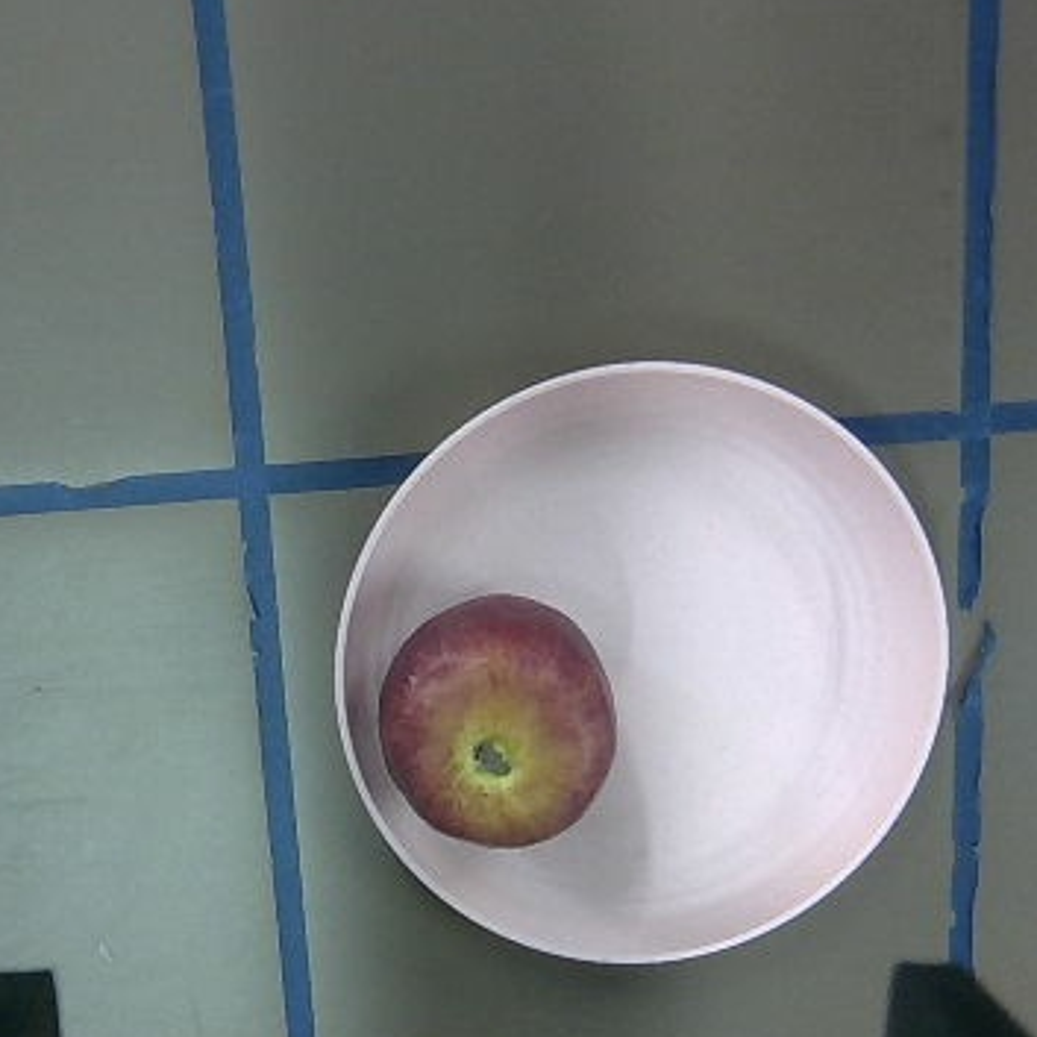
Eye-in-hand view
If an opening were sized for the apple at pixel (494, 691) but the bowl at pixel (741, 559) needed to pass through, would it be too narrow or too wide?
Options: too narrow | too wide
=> too narrow
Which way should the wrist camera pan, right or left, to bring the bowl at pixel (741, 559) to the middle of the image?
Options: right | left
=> right
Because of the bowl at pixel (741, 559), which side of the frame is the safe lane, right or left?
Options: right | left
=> left
